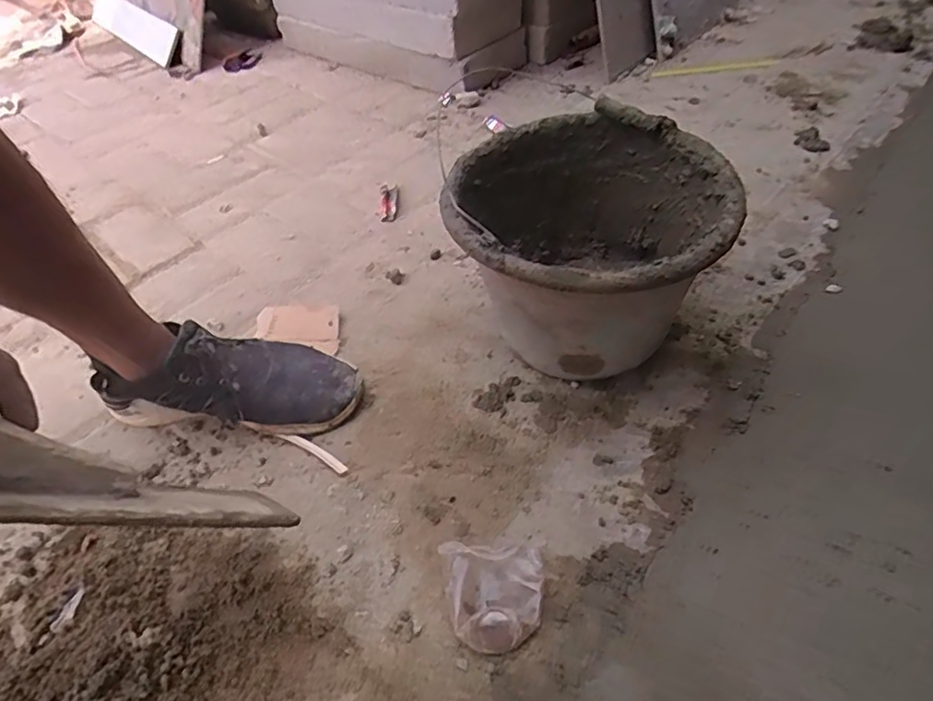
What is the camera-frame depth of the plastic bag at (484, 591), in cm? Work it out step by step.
Opposite edges: (489, 546), (489, 655)
Real span across the view ≈ 9.2 cm
Apparent span = 655 - 546 = 109 px
Focal length ≈ 580 px
Distance = focal length * real span / apparent span = 580 * 9.2 / 109 = 49.0 cm
